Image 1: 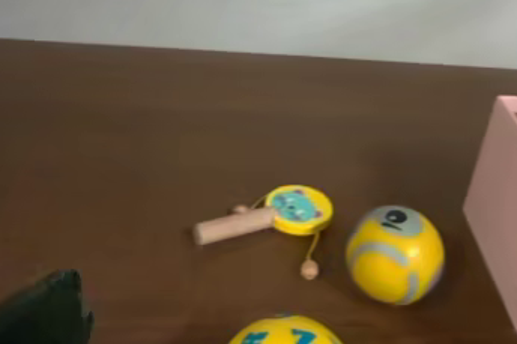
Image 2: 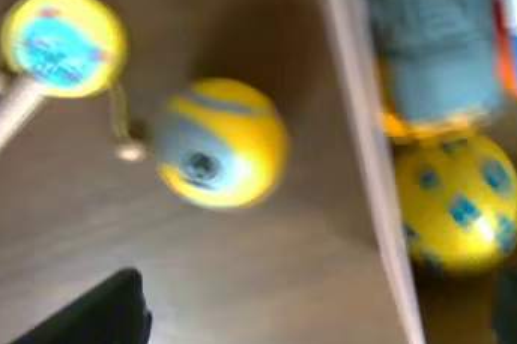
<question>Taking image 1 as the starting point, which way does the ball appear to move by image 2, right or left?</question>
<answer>Left.</answer>
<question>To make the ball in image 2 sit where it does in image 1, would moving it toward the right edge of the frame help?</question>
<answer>Yes.</answer>
